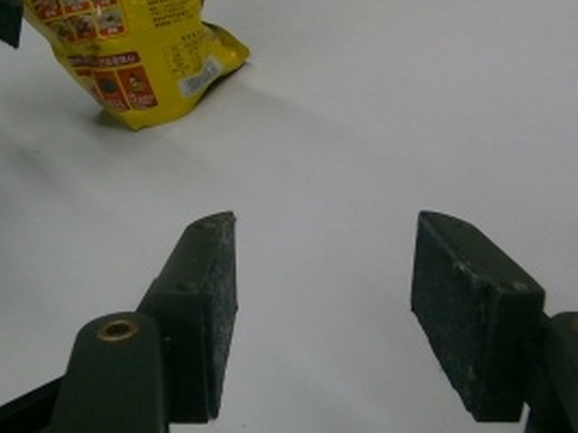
In this image, the depth of the pouch at column 128, row 42 is roughly 26.4 cm.
In this image, the depth of the surface at column 265, row 161 is roughly 26.2 cm.
In this image, the depth of the surface at column 81, row 143 is roughly 30.8 cm.
In this image, the depth of the surface at column 570, row 189 is roughly 21.0 cm.
In this image, the depth of the surface at column 410, row 154 is roughly 24.4 cm.
In this image, the depth of the surface at column 211, row 347 is roughly 7.4 cm.
The surface at column 295, row 234 sits 22.5 cm from the camera.
Measured from the camera, the surface at column 107, row 3 is 25.5 cm away.
